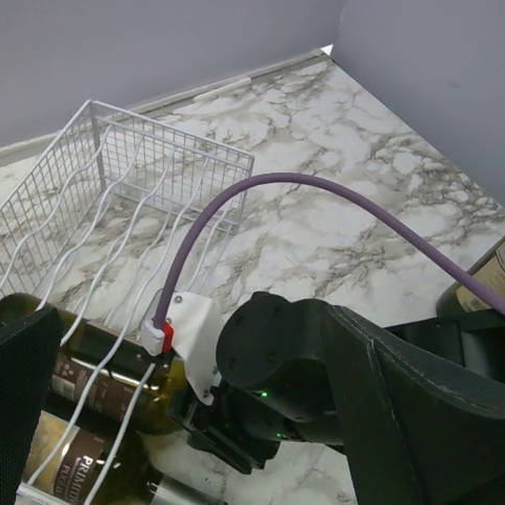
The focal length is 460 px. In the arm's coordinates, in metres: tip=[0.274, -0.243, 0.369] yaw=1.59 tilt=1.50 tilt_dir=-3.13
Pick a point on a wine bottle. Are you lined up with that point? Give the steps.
Wine bottle: at (135, 483)
Going straight down, the gripper lands at: (166, 481)
Gap right in the picture ≈ -0.026 m
Gap up in the picture ≈ -0.003 m
Picture right, in the arm's axes = (cos(yaw), sin(yaw)) = (cos(1.59), sin(1.59)) = (-0.019, 1.000)
Picture up, in the arm's axes = (-sin(yaw), cos(yaw)) = (-1.000, -0.019)
Move = gap right × picture right + gap up × picture up = -0.026 × (-0.019, 1.000) + (-0.003) × (-1.000, -0.019) = (0.003, -0.026) m
New position = tip + move = (0.274, -0.243) + (0.003, -0.026) = (0.277, -0.269) m
Length of the move = √(0.003² + (-0.026)²) = 0.026 m
Lined up (within 0.02 m)? 0.026 ≥ 0.02, so no
